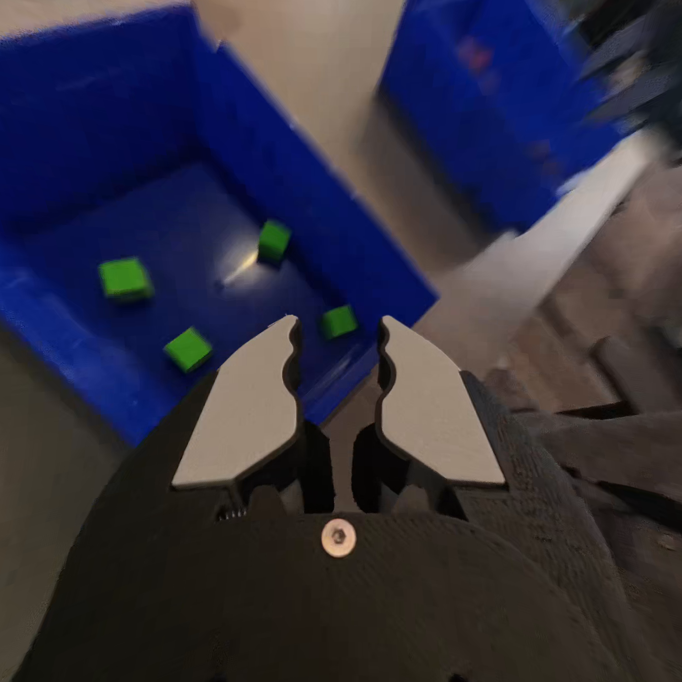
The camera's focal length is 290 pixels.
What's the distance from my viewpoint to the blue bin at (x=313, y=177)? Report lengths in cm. 23.0 cm
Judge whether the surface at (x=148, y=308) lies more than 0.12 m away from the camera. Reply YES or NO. YES
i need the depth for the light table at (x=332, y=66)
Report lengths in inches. 14.5 in
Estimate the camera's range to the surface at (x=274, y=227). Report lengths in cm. 27.2 cm
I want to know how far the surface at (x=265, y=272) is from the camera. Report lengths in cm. 28.8 cm
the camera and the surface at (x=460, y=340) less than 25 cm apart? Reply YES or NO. NO
